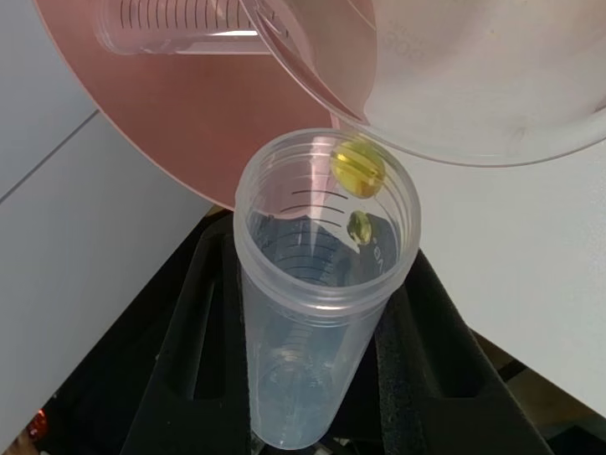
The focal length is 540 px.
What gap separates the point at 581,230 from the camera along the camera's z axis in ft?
0.84

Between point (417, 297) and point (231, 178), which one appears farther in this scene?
point (231, 178)

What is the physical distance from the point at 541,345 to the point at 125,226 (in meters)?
0.41

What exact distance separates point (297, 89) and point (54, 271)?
33.6 centimetres

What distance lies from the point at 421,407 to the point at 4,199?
37.3 cm

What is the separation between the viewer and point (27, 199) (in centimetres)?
39.3

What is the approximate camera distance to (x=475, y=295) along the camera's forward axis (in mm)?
346

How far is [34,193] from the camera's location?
15.66 inches

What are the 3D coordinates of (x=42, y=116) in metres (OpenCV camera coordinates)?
(-0.179, -0.076, 0.360)

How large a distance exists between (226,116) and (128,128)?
4.9 centimetres

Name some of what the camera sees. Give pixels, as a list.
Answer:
- beaker [483,60]

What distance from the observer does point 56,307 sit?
1.725ft

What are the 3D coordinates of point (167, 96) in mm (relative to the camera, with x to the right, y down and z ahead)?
(-69, -66, 272)

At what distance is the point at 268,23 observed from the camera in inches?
4.47

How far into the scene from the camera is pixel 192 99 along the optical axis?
275 mm

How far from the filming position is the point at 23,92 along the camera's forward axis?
331 millimetres

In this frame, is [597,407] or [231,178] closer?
[231,178]

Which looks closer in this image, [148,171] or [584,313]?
[584,313]
